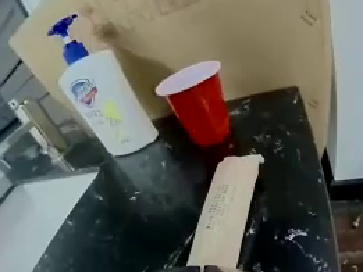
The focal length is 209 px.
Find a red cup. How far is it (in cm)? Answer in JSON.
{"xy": [198, 102], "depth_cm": 19.4}
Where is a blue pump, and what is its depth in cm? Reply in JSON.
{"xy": [99, 96], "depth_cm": 24.2}
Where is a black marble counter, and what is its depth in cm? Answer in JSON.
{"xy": [142, 208], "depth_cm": 20.1}
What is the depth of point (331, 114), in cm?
49.5
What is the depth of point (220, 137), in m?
0.23
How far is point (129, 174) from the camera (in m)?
0.26
